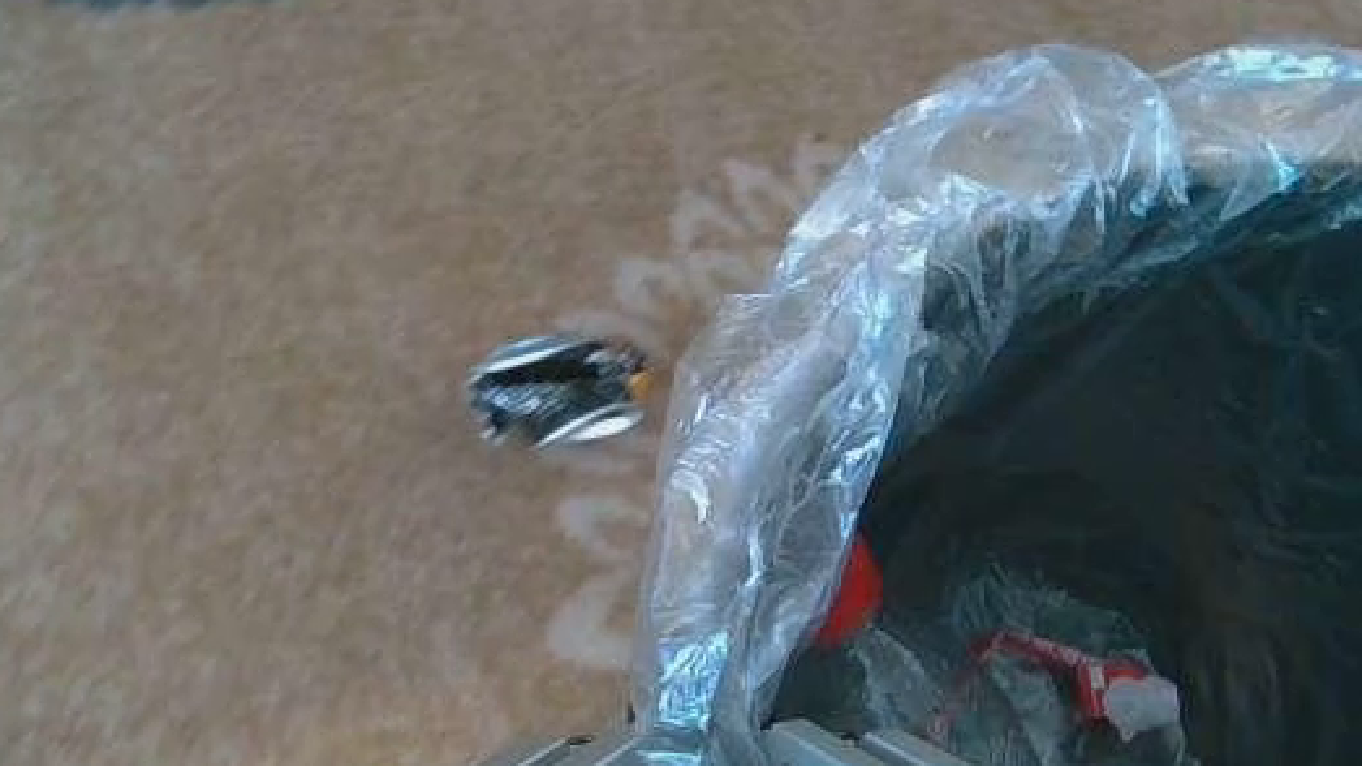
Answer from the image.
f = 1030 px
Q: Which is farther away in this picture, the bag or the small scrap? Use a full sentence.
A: Comparing the small scrap and the bag, the more distant object is the small scrap.
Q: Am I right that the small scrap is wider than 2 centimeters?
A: Yes.
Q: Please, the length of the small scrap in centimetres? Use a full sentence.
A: The estimate for the length of the small scrap is 7.9 centimeters.
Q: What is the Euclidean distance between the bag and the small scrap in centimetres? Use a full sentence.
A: distance from the bag to the small scrap is roughly 27.7 centimeters
